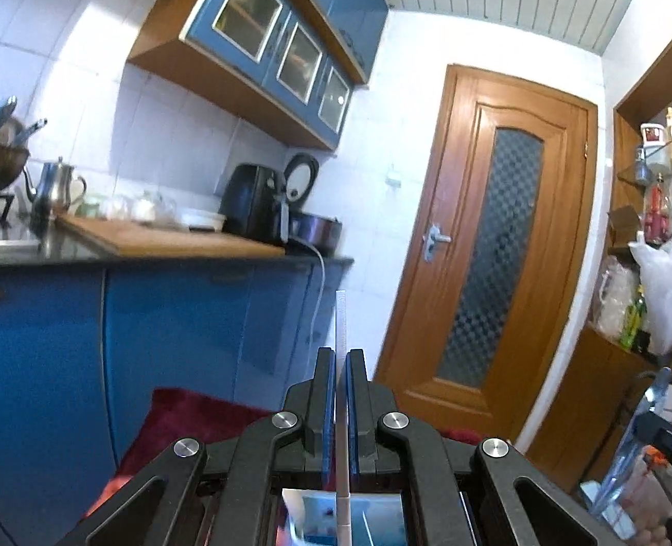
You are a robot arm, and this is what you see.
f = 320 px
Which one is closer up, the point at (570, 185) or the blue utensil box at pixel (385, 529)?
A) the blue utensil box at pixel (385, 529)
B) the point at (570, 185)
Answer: A
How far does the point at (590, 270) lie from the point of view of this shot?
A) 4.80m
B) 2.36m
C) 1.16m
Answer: C
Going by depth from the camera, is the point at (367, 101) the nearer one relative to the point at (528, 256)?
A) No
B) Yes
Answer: A
